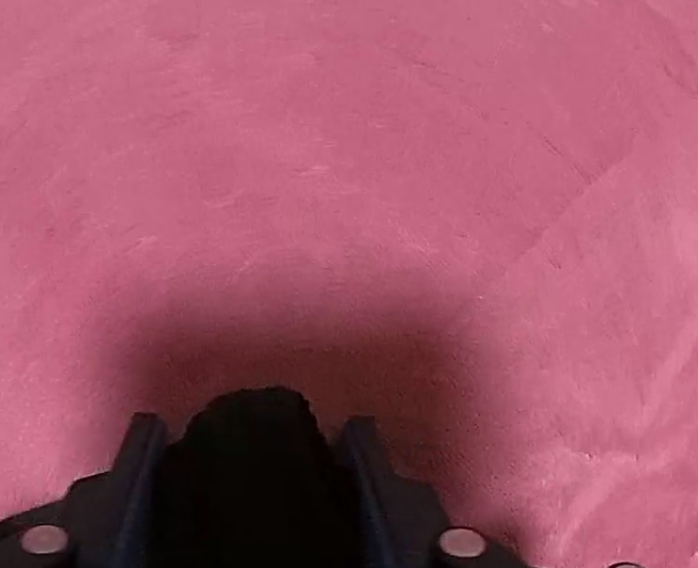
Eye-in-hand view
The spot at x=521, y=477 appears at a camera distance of 12.4cm.
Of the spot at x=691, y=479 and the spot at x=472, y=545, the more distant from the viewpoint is the spot at x=691, y=479.
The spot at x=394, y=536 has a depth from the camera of 8.2cm.
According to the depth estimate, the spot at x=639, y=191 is 15.5cm from the camera.
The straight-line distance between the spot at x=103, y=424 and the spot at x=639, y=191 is 15.8cm.
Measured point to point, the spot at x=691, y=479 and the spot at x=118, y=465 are 13.9cm apart.
